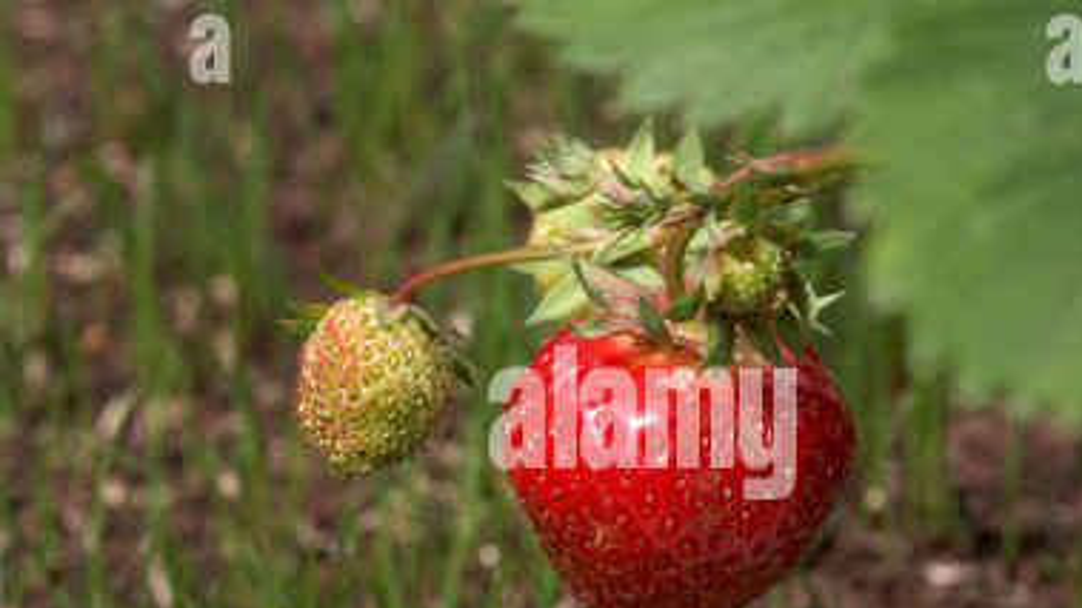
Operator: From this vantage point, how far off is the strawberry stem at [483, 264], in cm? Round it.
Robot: 32 centimeters.
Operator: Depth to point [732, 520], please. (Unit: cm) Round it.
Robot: 34 centimeters.
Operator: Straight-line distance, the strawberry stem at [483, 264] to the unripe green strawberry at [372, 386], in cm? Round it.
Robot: 2 centimeters.
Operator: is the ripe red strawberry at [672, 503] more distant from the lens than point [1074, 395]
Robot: Yes.
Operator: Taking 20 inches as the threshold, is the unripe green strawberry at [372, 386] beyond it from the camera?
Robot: No.
